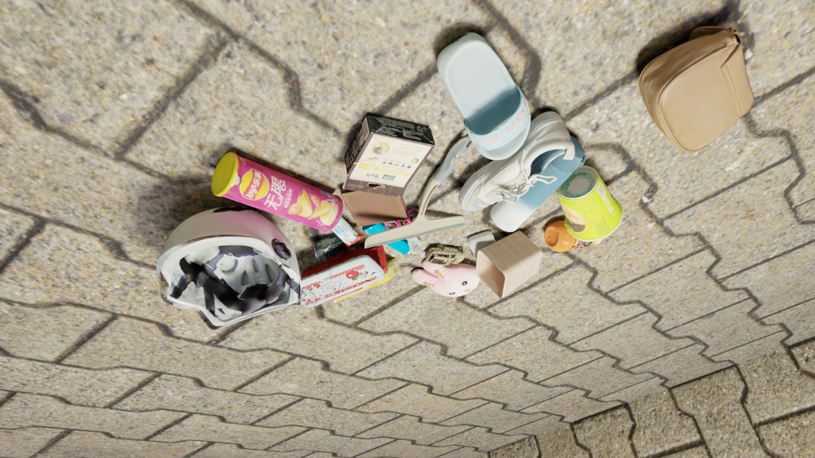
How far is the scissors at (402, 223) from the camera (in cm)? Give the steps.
Edges: (409, 208), (408, 253)
True size across the view ≈ 8.9 cm
Size in pixels = sqrt((409 - 408)^2 + (253 - 208)^2) = 45 px
Focal length ≈ 580 px
Distance from the camera = focal length * true size / size in pixels = 580 * 8.9 / 45 = 114.7 cm
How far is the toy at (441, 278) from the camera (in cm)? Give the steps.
Edges: (411, 275), (480, 280)
True size across the view ≈ 15.7 cm
Size in pixels = sqrt((480 - 411)^2 + (280 - 275)^2) = 69 px
Distance from the camera = focal length * true size / size in pixels = 580 * 15.7 / 69 = 132.0 cm
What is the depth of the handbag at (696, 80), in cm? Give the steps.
Edges: (648, 113), (742, 44)
True size across the view ≈ 17.9 cm
Size in pixels = sqrt((742 - 648)^2 + (113 - 44)^2) = 117 px
Distance from the camera = focal length * true size / size in pixels = 580 * 17.9 / 117 = 88.7 cm
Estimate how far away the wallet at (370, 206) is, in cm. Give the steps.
Edges: (344, 203), (406, 208)
True size across the view ≈ 11.2 cm
Size in pixels = sqrt((406 - 344)^2 + (208 - 203)^2) = 62 px
Distance from the camera = focal length * true size / size in pixels = 580 * 11.2 / 62 = 104.8 cm
